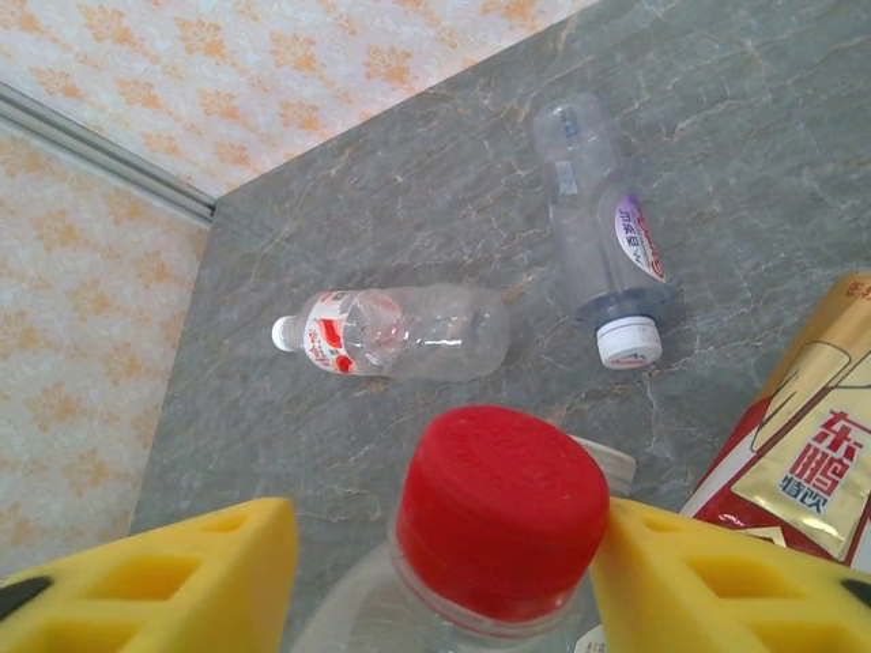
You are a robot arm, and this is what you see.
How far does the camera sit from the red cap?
7.4 cm
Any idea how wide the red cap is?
3.0 cm
